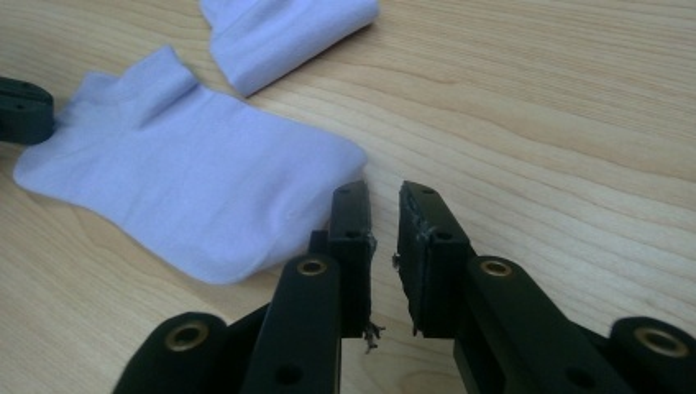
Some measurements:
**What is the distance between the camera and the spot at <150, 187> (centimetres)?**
16.7 cm

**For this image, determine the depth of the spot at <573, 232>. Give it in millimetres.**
136 mm

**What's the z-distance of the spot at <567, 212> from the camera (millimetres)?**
140 mm

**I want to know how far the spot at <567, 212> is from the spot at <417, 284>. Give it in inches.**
3.7 in

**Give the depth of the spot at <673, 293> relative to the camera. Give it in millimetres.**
123 mm

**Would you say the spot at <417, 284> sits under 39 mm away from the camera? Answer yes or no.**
No

